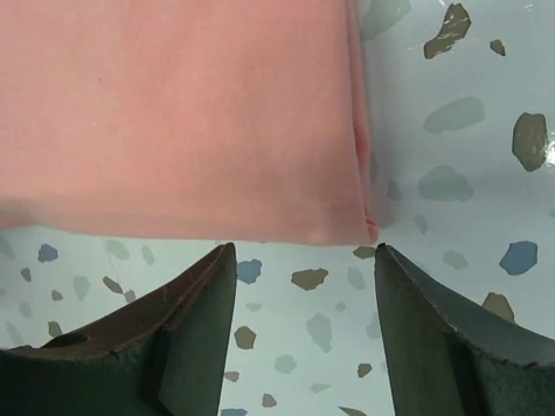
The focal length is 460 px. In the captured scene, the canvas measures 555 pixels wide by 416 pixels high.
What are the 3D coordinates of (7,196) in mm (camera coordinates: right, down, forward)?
(-131, -5, 231)

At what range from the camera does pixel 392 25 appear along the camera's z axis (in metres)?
0.156

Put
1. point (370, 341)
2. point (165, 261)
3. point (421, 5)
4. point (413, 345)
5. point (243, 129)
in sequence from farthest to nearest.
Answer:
point (165, 261) → point (370, 341) → point (243, 129) → point (421, 5) → point (413, 345)

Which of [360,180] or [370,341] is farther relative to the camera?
[370,341]

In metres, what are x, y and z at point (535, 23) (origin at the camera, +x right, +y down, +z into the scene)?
(0.082, -0.059, 0.139)

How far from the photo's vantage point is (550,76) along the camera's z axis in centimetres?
14.3

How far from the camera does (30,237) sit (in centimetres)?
28.3

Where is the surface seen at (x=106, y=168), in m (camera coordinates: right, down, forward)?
(-0.075, -0.017, 0.206)

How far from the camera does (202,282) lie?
10.9 cm

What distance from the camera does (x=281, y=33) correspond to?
6.12 inches

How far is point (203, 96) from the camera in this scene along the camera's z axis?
0.175 m

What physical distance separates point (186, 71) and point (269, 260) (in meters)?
0.092

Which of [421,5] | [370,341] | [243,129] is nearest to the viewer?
[421,5]

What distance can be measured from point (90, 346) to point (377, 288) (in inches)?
3.63

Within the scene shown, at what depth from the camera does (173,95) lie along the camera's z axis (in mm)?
181

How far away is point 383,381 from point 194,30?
17.6cm

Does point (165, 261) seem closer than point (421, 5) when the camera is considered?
No

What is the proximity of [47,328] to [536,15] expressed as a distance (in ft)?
1.065

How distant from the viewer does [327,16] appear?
148 millimetres

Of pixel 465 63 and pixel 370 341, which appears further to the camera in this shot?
pixel 370 341

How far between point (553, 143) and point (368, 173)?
0.213ft

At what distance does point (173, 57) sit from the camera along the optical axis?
6.94 inches

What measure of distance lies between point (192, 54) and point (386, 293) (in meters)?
0.112
